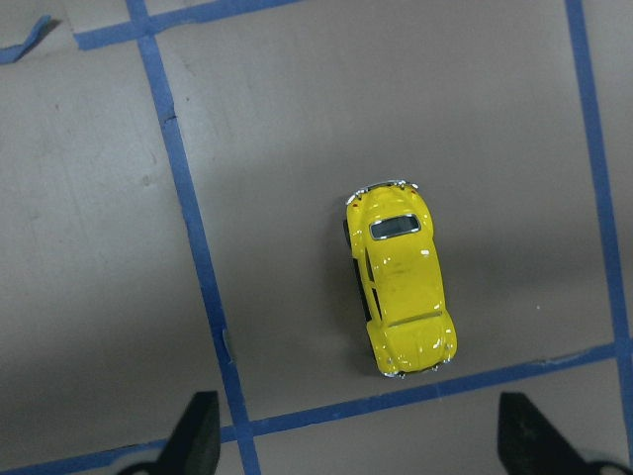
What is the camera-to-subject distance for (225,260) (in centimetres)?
25.7

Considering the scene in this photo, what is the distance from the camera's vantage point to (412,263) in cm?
24.5

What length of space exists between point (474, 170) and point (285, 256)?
117 millimetres

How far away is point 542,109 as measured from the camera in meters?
0.254

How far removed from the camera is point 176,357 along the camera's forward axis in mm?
263

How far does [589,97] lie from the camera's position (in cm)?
25.5

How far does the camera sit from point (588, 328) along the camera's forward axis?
0.892 feet

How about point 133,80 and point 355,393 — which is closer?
point 133,80

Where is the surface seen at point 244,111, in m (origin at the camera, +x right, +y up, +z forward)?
(-0.041, 0.068, 0.249)

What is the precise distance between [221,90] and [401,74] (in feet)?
0.322

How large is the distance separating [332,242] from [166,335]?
109 millimetres

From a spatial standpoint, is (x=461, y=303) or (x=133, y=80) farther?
(x=461, y=303)

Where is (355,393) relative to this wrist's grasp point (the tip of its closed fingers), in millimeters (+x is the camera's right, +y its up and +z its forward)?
(9, -34, 110)

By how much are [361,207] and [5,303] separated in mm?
206

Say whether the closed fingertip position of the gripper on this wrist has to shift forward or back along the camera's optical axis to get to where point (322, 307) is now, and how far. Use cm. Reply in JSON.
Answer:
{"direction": "forward", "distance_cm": 10.3}

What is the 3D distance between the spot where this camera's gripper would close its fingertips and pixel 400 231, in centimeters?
10.8

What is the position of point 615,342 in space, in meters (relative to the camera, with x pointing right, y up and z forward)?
(0.179, -0.065, 0.277)

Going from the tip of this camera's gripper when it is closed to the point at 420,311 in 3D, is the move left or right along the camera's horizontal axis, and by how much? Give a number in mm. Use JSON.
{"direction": "right", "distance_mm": 42}

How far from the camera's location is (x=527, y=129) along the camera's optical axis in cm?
25.6

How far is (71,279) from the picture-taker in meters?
0.256

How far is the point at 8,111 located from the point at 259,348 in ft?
0.615

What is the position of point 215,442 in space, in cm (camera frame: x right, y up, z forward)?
(-3.3, -6.4, 14.2)

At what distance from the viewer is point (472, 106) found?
0.253m

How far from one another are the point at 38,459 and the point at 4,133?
0.188m
